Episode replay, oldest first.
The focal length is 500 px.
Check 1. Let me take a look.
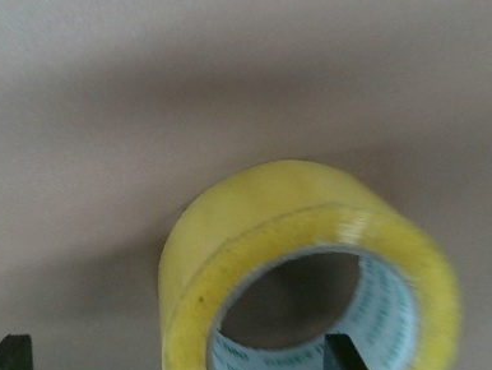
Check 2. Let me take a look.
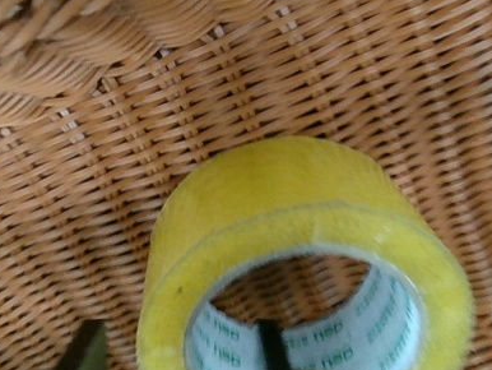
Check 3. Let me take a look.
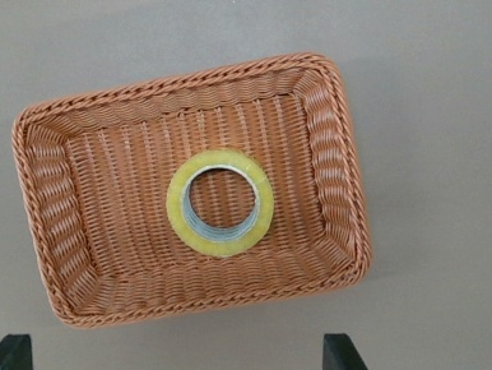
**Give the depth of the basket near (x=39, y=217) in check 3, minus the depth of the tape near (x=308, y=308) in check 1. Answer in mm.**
290 mm

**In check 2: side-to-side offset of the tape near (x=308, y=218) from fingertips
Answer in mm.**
Right 39 mm

